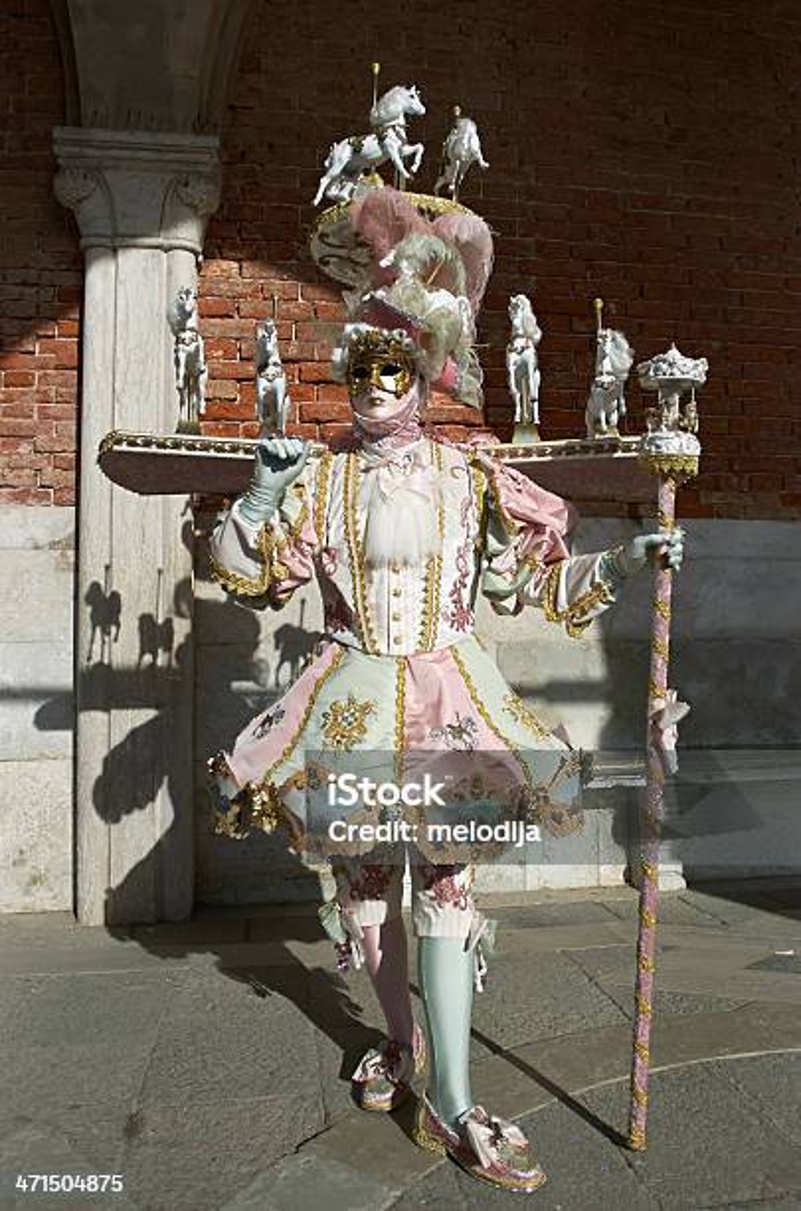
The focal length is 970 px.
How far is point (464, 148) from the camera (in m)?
3.445
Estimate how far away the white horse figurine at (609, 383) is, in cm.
309.6
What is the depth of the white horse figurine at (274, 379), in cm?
318.2
